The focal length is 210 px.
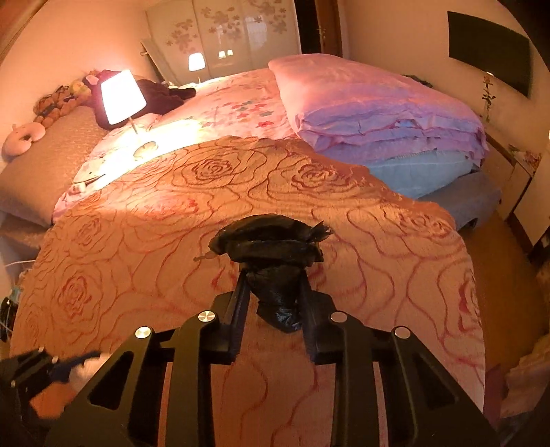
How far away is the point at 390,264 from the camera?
0.143 meters

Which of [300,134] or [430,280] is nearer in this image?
[430,280]

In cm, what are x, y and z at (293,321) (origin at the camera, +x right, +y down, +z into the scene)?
(1.2, 5.5, 11.3)

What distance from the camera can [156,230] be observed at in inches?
7.60

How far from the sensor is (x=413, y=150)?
1.691 feet

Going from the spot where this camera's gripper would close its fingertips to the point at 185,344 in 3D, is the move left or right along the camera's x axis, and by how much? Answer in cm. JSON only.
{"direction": "left", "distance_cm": 3.2}

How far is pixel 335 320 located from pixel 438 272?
0.121 m

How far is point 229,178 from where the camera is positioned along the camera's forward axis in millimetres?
269

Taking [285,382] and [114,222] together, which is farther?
[114,222]

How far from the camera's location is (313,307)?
85mm

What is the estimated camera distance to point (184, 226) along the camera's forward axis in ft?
0.631

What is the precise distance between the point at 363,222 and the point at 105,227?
0.296 m

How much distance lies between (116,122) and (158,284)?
2.481ft

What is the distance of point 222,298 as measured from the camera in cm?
9.2

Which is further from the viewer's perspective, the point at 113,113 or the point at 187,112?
the point at 187,112

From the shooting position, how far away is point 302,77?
638 millimetres

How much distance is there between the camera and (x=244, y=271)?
10.9 cm

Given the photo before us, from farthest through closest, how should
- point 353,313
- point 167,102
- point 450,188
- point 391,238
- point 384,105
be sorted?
point 167,102 → point 450,188 → point 384,105 → point 391,238 → point 353,313

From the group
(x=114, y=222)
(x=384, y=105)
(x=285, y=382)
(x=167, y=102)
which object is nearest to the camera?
(x=285, y=382)

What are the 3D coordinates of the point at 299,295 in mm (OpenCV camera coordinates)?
(13, 34, 102)

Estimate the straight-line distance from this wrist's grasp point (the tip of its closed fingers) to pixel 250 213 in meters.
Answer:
0.090

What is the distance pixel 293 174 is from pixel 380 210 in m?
0.113

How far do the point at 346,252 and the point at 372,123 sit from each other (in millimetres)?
486

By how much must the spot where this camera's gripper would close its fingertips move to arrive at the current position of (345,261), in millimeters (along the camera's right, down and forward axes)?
(53, -10, 21)

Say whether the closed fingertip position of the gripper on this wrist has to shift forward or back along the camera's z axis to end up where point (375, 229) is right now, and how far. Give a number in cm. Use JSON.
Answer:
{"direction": "forward", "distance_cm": 3.6}

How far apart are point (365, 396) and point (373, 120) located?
59.7 centimetres

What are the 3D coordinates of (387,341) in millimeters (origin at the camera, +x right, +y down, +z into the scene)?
(46, 46, 67)
